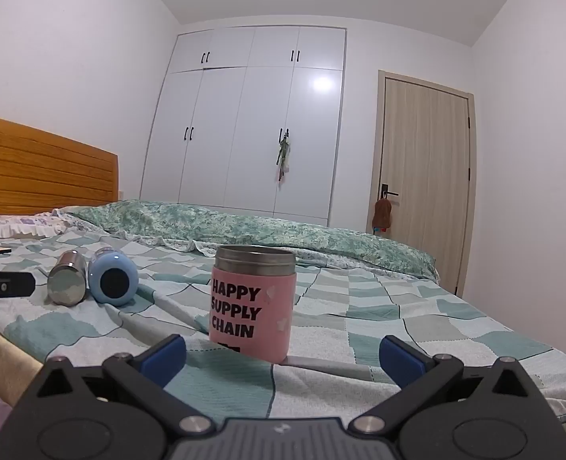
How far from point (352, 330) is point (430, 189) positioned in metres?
2.15

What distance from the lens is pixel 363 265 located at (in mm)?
1050

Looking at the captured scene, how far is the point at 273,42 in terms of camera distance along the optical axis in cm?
239.7

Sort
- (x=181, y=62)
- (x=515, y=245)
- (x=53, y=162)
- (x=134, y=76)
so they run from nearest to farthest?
(x=53, y=162) < (x=515, y=245) < (x=134, y=76) < (x=181, y=62)

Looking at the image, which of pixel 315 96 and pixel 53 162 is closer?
pixel 53 162

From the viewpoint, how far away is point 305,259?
1.05 metres

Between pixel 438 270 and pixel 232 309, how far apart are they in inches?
91.56

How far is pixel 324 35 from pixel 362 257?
7.612ft

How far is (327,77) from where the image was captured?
2.33 metres

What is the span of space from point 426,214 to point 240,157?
1.58 meters

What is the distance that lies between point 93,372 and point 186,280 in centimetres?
53.3

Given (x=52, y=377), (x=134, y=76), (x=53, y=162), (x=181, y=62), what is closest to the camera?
(x=52, y=377)

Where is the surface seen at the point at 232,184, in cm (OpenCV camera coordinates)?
(-41.0, -38.1, 240.2)

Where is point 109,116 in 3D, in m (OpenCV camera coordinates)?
(-1.359, -0.940, 1.943)

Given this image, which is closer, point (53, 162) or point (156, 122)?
point (53, 162)

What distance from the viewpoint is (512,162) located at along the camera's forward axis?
1611 mm

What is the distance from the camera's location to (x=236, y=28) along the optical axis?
2450 mm

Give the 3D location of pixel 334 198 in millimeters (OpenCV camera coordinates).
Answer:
(402, -250, 2290)

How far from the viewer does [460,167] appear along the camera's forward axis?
215.2 centimetres

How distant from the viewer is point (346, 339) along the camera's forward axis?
1.166ft

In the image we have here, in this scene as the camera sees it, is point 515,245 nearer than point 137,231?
No

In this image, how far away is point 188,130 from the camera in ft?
8.15

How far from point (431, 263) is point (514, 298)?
92.6 centimetres
